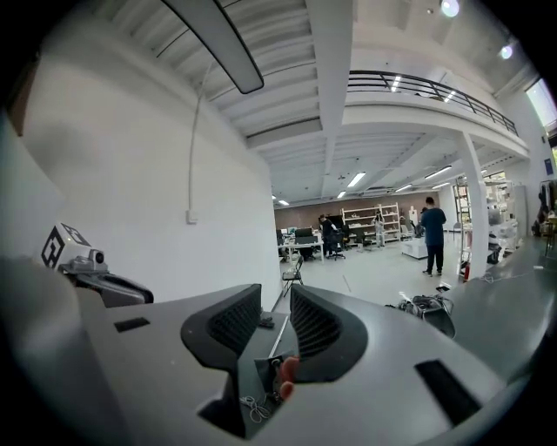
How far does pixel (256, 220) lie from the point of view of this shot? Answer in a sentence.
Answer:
Looking through the camera, pixel (256, 220) is about 192.7 cm away.
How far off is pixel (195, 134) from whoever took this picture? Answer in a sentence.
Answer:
Pixel (195, 134) has a depth from the camera of 91.3 cm.
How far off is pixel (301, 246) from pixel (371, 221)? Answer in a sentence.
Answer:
The estimated distance from pixel (301, 246) to pixel (371, 221) is 350.5 cm.
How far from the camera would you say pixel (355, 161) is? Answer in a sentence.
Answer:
Pixel (355, 161) appears at a camera distance of 289.6 cm.
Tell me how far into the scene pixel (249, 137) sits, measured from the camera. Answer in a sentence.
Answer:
Pixel (249, 137) sits 186.3 cm from the camera.
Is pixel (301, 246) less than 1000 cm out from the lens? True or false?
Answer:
true
